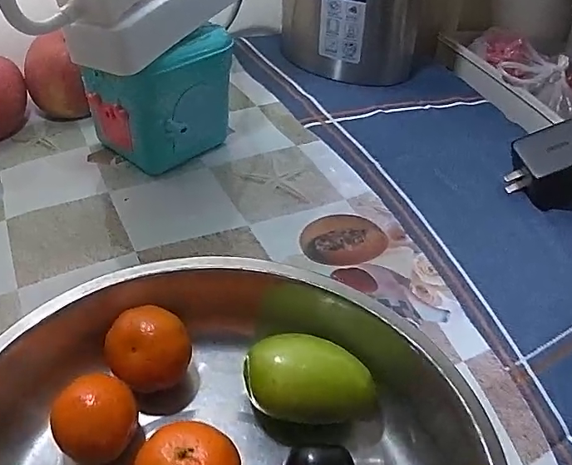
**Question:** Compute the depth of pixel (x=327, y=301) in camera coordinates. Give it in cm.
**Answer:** approx. 22.3 centimetres

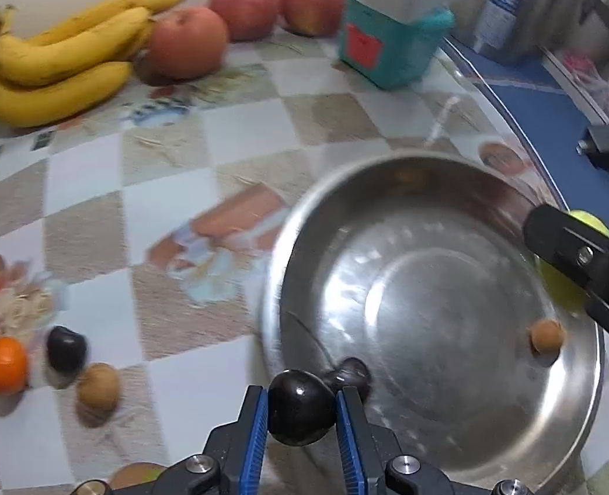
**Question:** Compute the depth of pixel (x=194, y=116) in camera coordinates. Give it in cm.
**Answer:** approx. 26.6 centimetres

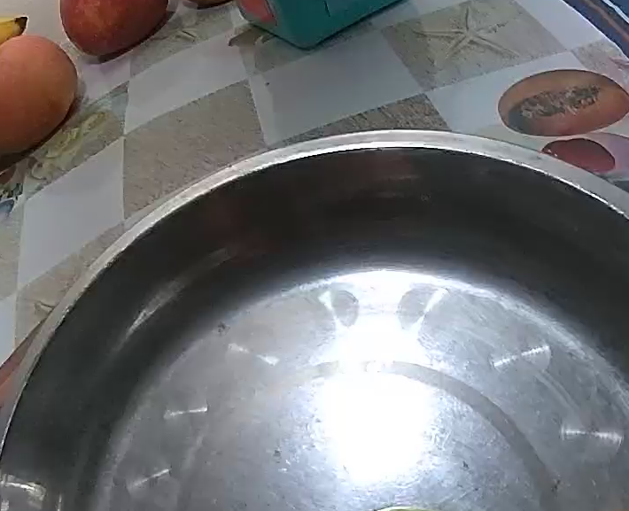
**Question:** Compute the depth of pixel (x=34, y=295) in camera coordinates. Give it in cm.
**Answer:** approx. 22.4 centimetres

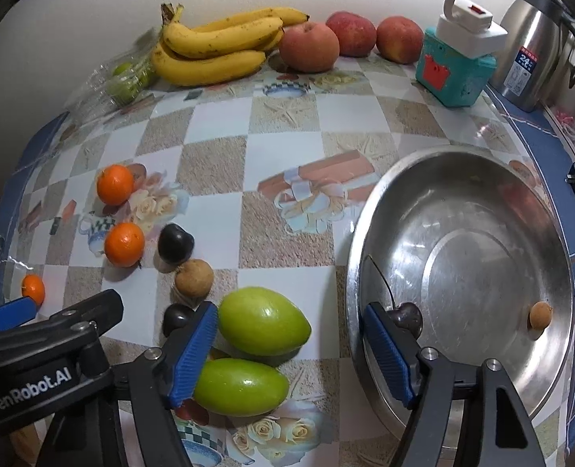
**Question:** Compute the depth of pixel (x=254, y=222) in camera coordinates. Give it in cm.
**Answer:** approx. 17.6 centimetres

